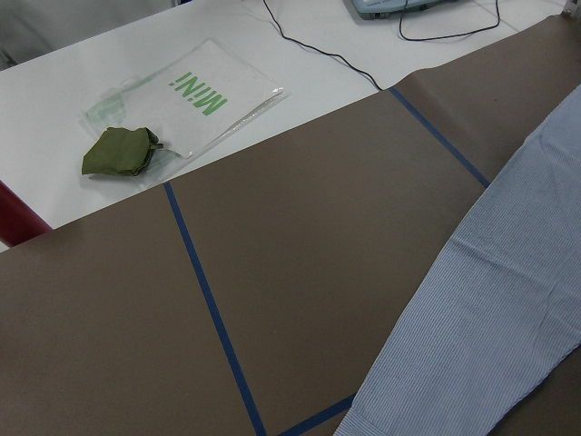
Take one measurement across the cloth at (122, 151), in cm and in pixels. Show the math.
Real size ≈ 12.2 cm
Opposite edges: (89, 150), (152, 152)
Apparent size = √((152 - 89)² + (152 - 150)²) = 63 px
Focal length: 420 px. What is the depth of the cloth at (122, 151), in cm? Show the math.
Depth = focal length · real size / apparent size = 420 · 12.2 / 63 = 81.3 cm
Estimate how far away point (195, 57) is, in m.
0.99
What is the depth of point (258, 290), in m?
0.53
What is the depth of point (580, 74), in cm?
67.4
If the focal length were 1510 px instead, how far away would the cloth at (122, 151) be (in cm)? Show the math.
Depth = focal length · real size / apparent size = 1510 · 12.2 / 63 = 292.4 cm
